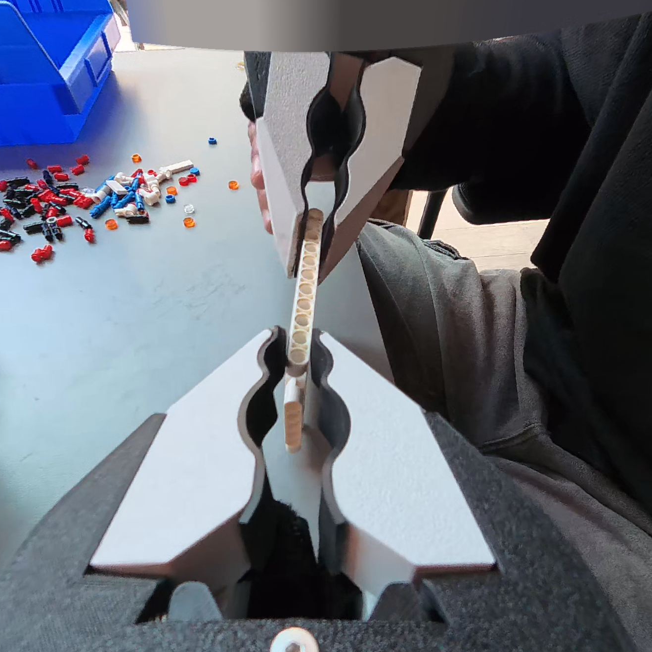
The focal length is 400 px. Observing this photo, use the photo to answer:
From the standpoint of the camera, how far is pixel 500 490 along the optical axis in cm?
7.5

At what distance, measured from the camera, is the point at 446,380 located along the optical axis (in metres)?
0.41

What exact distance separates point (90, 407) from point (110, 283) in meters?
0.10

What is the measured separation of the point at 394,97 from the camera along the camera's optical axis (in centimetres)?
18.6

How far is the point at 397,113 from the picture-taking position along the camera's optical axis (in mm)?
185

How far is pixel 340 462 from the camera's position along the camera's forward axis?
80 mm

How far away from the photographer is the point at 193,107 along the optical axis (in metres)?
0.45

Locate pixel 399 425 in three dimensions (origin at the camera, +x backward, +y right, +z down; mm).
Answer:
(-92, 17, 24)

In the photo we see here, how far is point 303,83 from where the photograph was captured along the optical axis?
7.06 inches

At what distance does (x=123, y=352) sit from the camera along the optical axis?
22.6 cm

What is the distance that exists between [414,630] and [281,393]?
0.16 metres

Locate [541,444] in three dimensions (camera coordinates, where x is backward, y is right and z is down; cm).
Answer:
(-33.9, 18.1, 10.4)

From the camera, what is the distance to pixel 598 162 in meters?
0.29

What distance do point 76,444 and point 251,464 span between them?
0.16m

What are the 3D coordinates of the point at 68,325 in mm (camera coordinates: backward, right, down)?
(-238, -160, 1)

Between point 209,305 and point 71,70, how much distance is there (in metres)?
0.27
